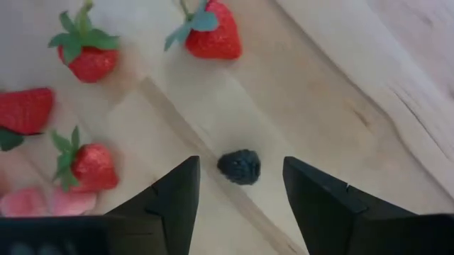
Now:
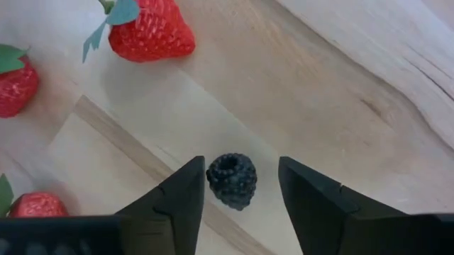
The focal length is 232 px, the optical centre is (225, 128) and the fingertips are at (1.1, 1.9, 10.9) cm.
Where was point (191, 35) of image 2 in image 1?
[242, 45]
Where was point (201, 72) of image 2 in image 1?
[241, 73]
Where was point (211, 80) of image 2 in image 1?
[248, 80]
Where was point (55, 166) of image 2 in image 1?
[111, 127]
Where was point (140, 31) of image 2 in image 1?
[211, 37]
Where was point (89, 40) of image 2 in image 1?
[174, 35]
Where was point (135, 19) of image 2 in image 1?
[214, 30]
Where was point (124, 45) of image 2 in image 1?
[197, 45]
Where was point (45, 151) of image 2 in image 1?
[106, 113]
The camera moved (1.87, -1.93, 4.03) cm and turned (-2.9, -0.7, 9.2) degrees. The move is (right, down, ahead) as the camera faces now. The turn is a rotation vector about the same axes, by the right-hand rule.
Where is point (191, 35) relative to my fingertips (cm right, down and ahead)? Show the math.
Match in image 1: (242, 45)
Lens distortion: small
Corrected for the turn = (242, 45) rotated by (2.9, 0.7, -9.2) degrees = (230, 30)
Shift in x = 230 - 191 = 39 px
Pixels from centre = 230 - 225 = 5 px
Depth = (focal length * move right - pixels from centre * move ahead) / shift = (232 * 1.87 - 5 * 4.03) / 39 = (433.84 - 20.15) / 39 = 413.69 / 39 = 10.6 cm
Right of the camera = (x - centre x) * depth / focal length = (191 - 225) * 10.6 / 232 = -1.6 cm
Down from the camera = (y - centre y) * depth / focal length = (35 - 128) * 10.6 / 232 = -4.2 cm
Offset = (right, down, depth) - fingertips = (-1.6, -4.2, 10.6) - (1.1, 1.9, 10.9) = (-2.7, -6.1, -0.3) cm
If I closed now, would that point be between the fingertips? no
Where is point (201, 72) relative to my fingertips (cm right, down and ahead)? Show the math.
Match in image 1: (241, 73)
Lens distortion: small
Corrected for the turn = (241, 73) rotated by (2.9, 0.7, -9.2) degrees = (234, 58)
Shift in x = 234 - 201 = 33 px
Pixels from centre = 234 - 225 = 9 px
Depth = (focal length * move right - pixels from centre * move ahead) / shift = (232 * 1.87 - 9 * 4.03) / 33 = (433.84 - 36.27) / 33 = 397.57 / 33 = 12.0 cm
Right of the camera = (x - centre x) * depth / focal length = (201 - 225) * 12.0 / 232 = -1.2 cm
Down from the camera = (y - centre y) * depth / focal length = (72 - 128) * 12.0 / 232 = -2.9 cm
Offset = (right, down, depth) - fingertips = (-1.2, -2.9, 12.0) - (1.1, 1.9, 10.9) = (-2.3, -4.8, 1.1) cm
If I closed now, would that point be between the fingertips? no
